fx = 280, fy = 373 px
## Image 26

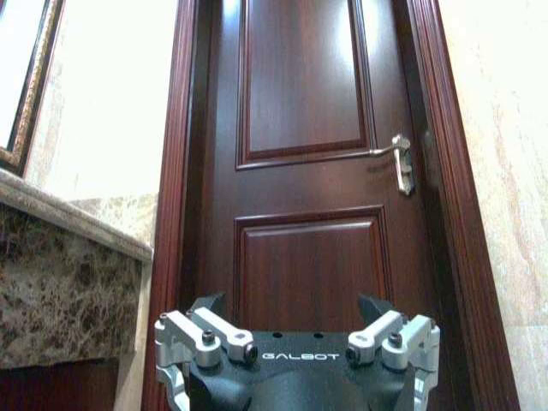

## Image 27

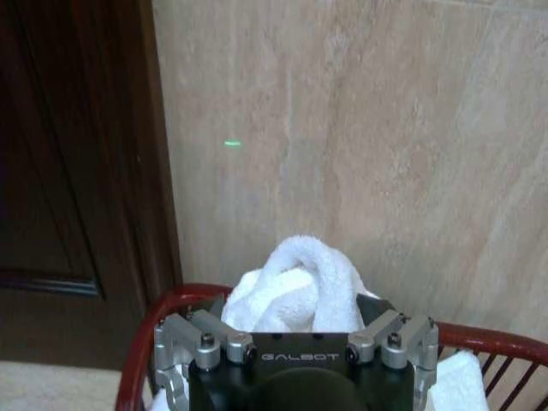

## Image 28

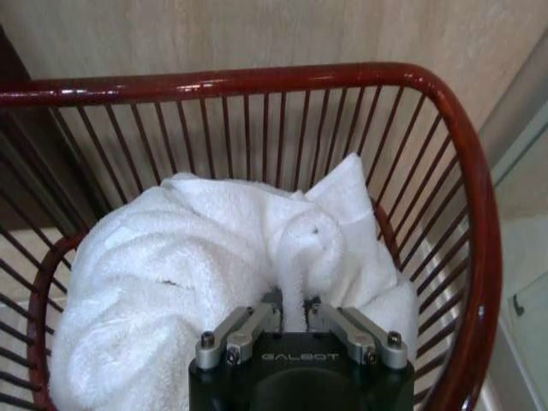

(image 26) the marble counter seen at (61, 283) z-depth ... 53 centimetres
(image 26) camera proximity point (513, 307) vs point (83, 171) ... point (513, 307)
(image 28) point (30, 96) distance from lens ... 22 centimetres
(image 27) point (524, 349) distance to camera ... 27 centimetres
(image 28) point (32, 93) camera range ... 22 centimetres
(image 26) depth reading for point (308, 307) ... 80 centimetres
